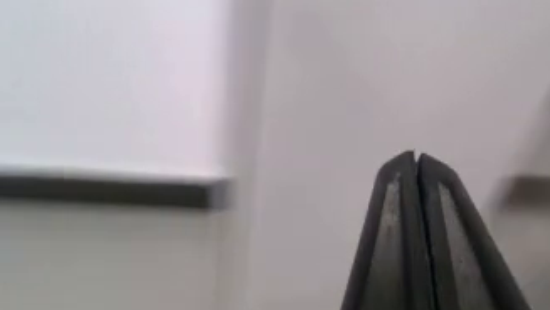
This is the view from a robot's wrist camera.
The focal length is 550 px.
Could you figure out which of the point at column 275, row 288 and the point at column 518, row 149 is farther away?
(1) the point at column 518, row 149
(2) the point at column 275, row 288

2

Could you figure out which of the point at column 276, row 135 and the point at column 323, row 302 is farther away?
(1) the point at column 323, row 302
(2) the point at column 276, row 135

1

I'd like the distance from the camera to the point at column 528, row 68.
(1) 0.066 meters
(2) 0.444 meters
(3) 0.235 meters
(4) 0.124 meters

2

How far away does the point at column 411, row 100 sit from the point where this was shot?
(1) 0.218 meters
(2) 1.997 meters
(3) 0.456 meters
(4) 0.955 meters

3

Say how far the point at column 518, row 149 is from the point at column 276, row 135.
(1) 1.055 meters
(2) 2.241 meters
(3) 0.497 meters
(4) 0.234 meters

4

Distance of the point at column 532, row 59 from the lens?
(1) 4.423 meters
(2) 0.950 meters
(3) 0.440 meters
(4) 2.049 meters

3

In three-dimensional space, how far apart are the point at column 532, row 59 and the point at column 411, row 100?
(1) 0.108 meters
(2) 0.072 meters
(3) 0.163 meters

1

